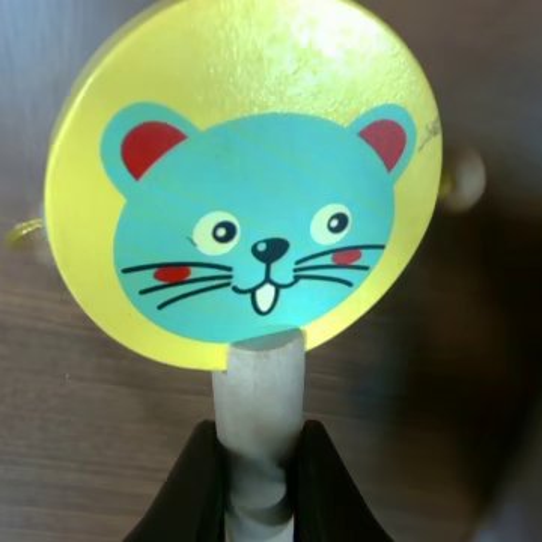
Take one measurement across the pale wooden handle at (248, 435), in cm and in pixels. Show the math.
Physical size: about 1.4 cm
Edges: (217, 435), (298, 435)
Size in the image = 298 - 217 = 81 px
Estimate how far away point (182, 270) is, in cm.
6.2
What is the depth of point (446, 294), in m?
0.163
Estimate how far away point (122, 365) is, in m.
0.171
